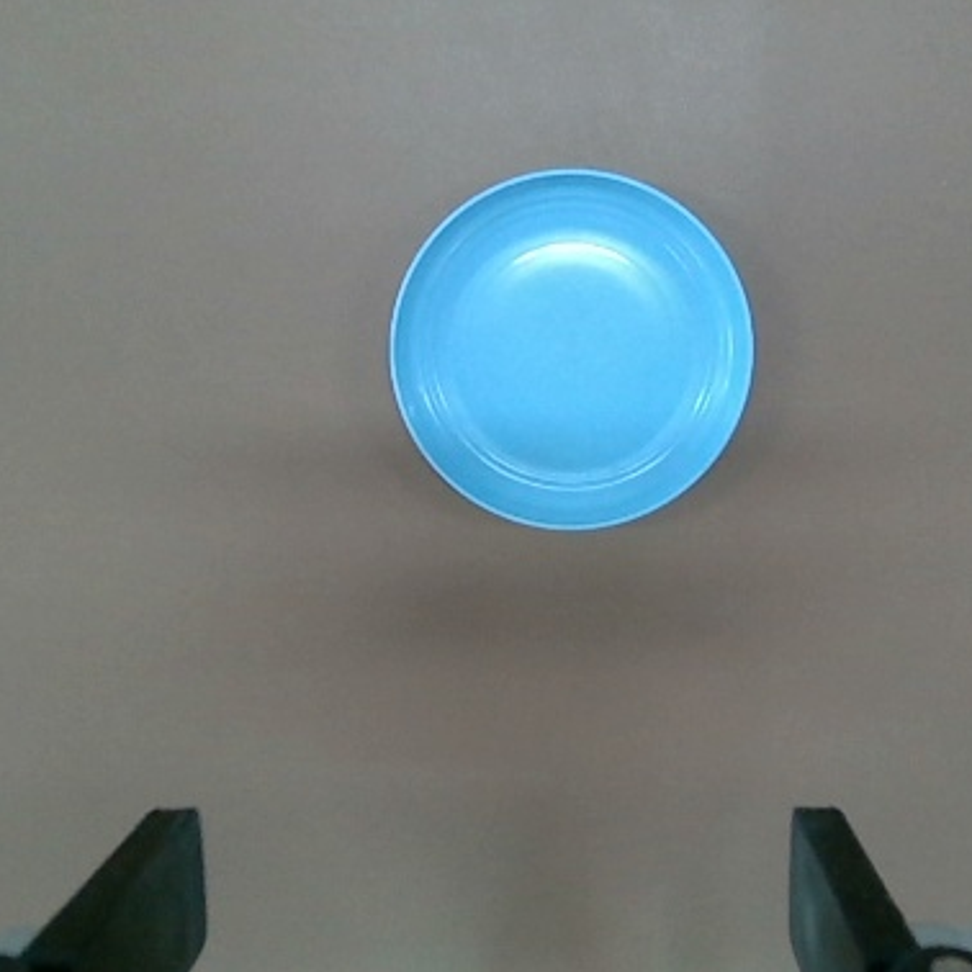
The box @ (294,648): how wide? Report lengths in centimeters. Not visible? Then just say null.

null

Locate the blue plate with one point. Not visible? Then just say null.

(572,351)

